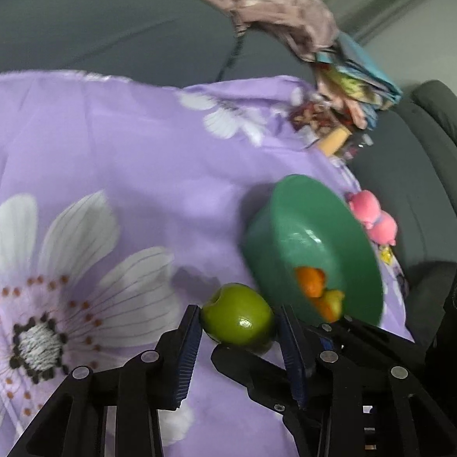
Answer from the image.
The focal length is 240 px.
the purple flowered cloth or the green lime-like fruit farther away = purple flowered cloth
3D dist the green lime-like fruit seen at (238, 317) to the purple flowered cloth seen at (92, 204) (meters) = 0.160
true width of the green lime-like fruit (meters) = 0.035
